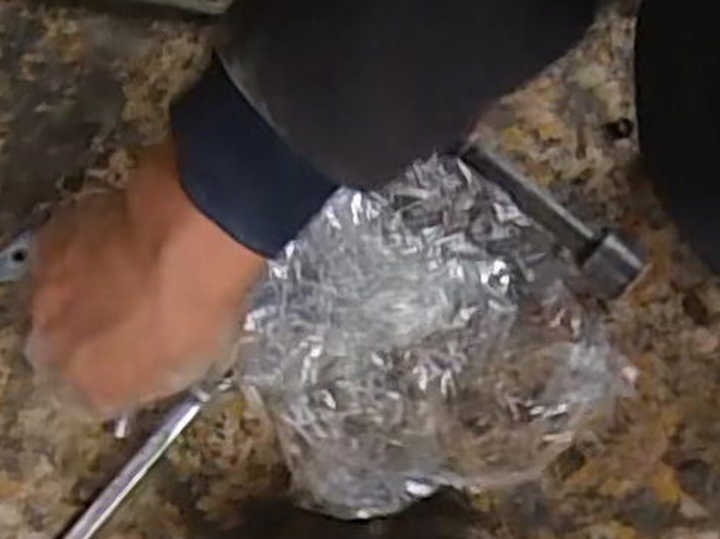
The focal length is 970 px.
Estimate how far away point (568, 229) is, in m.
0.495
